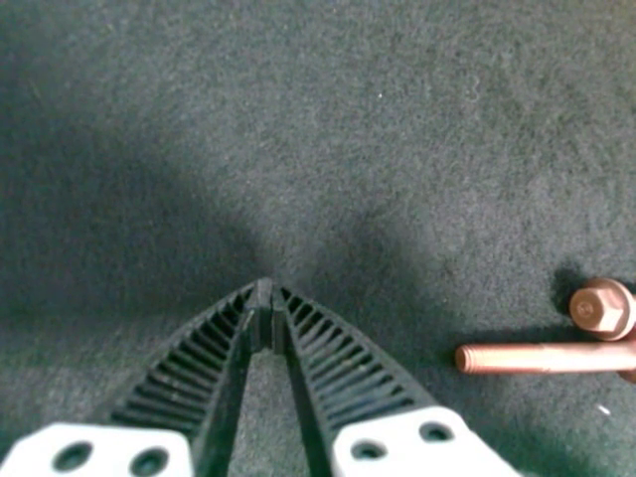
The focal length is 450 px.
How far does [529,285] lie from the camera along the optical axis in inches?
6.77

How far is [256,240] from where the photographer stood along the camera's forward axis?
15.7 centimetres

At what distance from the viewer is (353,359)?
3.78 inches

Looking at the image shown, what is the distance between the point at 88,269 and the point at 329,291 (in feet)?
0.26

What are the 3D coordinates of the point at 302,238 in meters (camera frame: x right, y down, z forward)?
(-0.005, -0.001, 0.160)

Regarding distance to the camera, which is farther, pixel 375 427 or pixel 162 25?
pixel 162 25

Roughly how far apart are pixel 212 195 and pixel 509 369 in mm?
119

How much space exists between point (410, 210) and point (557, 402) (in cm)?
9.1

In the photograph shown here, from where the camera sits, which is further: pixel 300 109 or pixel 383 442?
pixel 300 109

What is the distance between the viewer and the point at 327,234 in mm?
161

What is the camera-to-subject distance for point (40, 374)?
5.62 inches

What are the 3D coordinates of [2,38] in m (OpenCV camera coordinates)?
(-0.104, -0.067, 0.147)

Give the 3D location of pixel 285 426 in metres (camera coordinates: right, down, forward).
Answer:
(-0.011, 0.064, 0.156)

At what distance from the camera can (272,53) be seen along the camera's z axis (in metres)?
0.16

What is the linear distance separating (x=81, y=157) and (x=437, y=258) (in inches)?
5.07

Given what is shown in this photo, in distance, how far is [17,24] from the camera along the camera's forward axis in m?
0.15

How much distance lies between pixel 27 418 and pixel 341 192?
0.13 metres

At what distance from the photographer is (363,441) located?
3.06 inches

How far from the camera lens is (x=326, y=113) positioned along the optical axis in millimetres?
165

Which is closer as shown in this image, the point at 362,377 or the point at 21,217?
the point at 362,377

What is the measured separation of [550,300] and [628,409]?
0.173 ft
